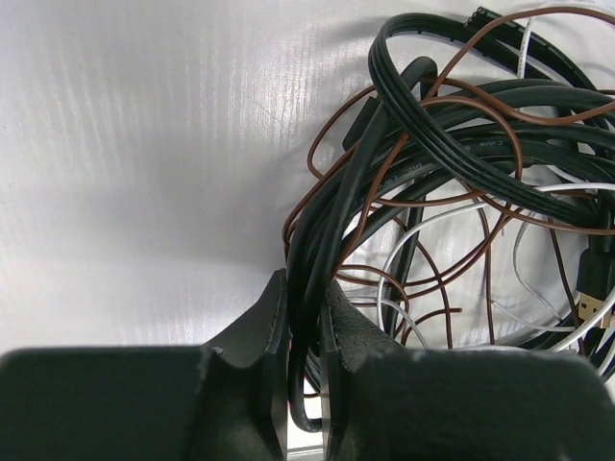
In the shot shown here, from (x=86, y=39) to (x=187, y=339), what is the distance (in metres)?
0.113

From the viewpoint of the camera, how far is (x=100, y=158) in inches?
4.95

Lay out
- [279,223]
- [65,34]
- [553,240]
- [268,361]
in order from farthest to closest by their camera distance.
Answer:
[553,240], [279,223], [65,34], [268,361]

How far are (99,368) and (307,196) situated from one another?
10.8cm

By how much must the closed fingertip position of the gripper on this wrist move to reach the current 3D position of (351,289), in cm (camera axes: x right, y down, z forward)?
(2.4, 0.4, 0.9)

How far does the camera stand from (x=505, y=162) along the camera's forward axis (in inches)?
5.12

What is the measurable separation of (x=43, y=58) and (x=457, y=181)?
15.0cm

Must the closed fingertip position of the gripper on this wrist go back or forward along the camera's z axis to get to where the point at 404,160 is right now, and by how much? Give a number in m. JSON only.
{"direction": "back", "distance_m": 0.028}

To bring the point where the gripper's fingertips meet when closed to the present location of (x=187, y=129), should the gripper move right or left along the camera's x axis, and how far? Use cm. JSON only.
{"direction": "left", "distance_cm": 3.6}

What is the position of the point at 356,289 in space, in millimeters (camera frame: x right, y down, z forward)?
(24, 21, 159)

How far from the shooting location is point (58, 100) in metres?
0.118

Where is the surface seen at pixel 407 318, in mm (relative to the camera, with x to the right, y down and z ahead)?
(49, 35, 165)

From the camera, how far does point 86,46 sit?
11.3 cm

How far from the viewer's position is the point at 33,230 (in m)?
0.131

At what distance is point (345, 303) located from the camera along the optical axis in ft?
0.348

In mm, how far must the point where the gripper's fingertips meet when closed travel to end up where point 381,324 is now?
45

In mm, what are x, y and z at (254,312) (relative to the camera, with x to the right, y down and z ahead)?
(-12, 19, 99)

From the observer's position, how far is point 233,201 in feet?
0.455

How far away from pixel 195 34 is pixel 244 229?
6.7 centimetres

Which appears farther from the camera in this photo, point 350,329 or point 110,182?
point 110,182

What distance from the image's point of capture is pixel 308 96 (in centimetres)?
12.9

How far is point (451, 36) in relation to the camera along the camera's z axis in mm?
125

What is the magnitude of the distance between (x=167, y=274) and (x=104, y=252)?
2.4 centimetres

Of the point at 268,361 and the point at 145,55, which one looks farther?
the point at 145,55

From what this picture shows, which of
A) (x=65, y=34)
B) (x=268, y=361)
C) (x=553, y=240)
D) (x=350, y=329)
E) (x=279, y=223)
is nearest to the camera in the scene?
(x=268, y=361)

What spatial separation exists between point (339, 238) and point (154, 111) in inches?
2.92
